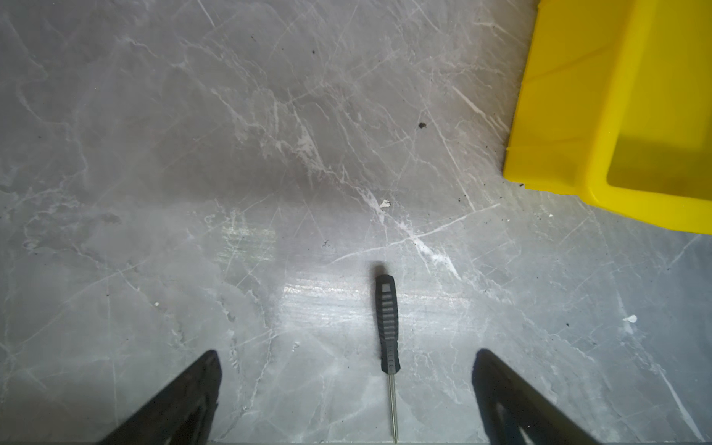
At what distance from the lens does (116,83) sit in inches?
6.31

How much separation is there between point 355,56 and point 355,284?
15.4cm

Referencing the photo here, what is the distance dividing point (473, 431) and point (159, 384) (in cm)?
26.8

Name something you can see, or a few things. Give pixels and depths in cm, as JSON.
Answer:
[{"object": "screwdriver", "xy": [388, 323], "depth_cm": 19.0}]

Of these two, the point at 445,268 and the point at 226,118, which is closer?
the point at 226,118

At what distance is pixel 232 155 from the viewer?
0.175 meters

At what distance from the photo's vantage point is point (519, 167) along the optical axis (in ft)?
0.586

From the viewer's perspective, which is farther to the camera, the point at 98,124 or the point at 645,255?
the point at 645,255

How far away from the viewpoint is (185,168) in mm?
173

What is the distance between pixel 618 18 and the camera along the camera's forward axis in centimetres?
12.0

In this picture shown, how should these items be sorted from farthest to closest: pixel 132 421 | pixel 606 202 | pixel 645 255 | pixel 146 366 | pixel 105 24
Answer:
pixel 645 255 > pixel 146 366 > pixel 105 24 > pixel 606 202 > pixel 132 421

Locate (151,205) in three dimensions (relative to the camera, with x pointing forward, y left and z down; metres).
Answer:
(0.174, 0.141, -0.011)

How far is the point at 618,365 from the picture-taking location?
0.792ft

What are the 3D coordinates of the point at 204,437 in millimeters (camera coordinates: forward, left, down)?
(82, 49, 65)

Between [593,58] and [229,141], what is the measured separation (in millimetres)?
213

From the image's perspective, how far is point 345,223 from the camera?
0.192 m

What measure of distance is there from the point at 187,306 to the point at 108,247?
65 millimetres

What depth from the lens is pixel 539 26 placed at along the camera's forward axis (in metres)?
0.175
